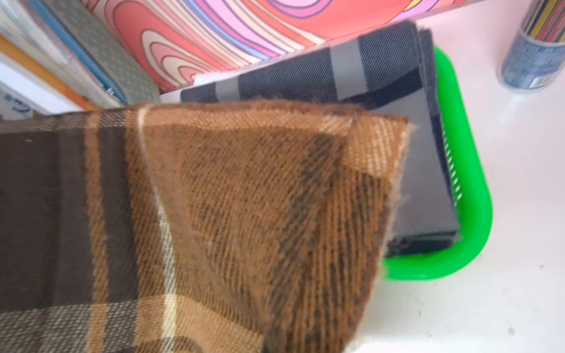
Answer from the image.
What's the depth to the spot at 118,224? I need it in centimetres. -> 13.4 centimetres.
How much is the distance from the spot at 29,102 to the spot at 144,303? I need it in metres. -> 0.401 metres.
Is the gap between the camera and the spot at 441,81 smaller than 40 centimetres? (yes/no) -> Yes.
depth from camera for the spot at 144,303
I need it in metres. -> 0.131 metres.
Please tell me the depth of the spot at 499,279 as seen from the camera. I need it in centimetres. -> 25.6 centimetres.
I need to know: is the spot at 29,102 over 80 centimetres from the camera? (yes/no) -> No.
